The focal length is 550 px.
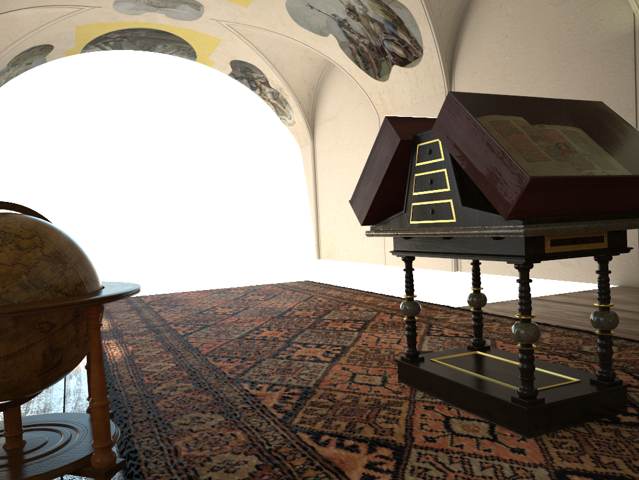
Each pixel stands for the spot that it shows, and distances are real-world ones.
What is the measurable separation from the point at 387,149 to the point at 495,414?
1.83 metres

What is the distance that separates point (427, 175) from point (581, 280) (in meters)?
7.52

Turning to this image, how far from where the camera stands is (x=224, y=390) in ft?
13.9

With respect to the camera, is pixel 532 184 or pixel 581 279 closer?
pixel 532 184

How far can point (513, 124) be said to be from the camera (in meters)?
3.03

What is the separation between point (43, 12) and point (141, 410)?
1406 centimetres

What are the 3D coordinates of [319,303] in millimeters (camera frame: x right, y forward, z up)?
(-5, 8656, -818)

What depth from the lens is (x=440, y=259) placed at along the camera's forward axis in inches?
528

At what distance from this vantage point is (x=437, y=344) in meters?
5.44

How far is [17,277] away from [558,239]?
273 centimetres

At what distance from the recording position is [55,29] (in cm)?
1535

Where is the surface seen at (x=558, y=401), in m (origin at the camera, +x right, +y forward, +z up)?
(1.34, 3.10, -0.84)

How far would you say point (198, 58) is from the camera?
63.5 ft

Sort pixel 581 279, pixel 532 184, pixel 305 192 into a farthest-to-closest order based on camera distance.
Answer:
pixel 305 192 → pixel 581 279 → pixel 532 184

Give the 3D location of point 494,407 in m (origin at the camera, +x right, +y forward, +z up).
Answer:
(1.03, 3.27, -0.92)

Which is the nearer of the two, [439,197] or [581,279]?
[439,197]

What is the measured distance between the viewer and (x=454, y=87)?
41.6ft

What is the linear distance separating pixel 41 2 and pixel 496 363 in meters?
14.0

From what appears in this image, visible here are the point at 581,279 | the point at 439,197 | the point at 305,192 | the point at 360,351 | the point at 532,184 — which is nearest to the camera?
the point at 532,184

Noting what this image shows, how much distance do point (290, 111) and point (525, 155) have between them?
17922mm

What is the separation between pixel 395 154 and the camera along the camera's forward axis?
12.2 feet

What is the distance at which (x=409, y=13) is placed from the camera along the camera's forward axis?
1225 centimetres

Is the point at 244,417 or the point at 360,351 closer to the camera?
the point at 244,417
